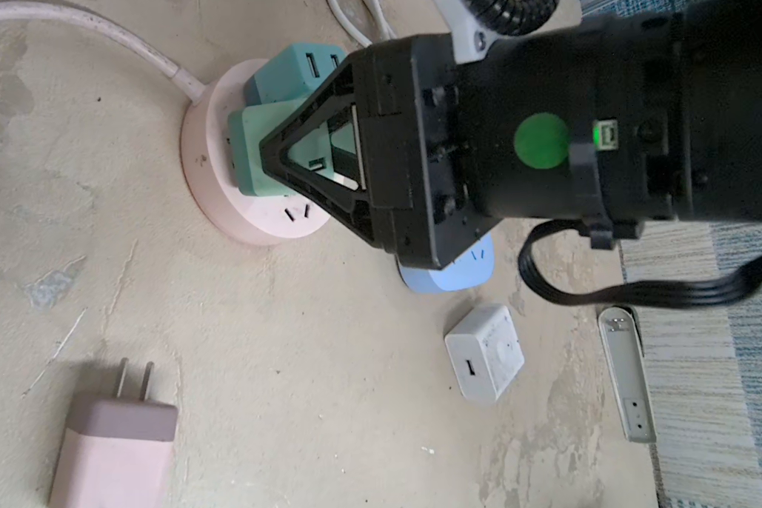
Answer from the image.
<question>Is the small white adapter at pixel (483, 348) to the right of the pink charger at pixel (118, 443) or to the left of it, in the image?</question>
<answer>Right</answer>
<question>hey, quick one: if someone slid the small white adapter over to the pink charger, would it be getting closer to the camera or farther from it?</question>
<answer>Closer</answer>
